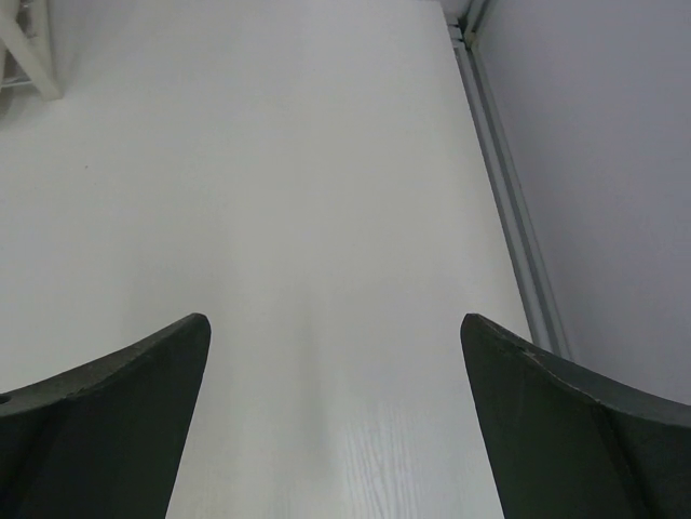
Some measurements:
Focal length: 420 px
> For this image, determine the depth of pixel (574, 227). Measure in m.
0.425 m or so.
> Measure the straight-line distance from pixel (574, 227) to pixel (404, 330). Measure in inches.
approx 8.0 in
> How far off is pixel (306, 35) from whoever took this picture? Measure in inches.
21.1 in, roughly.
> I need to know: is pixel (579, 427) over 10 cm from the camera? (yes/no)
No.
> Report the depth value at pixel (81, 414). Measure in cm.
7.5 cm from the camera.
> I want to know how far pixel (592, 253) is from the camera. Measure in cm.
40.3 cm, roughly.
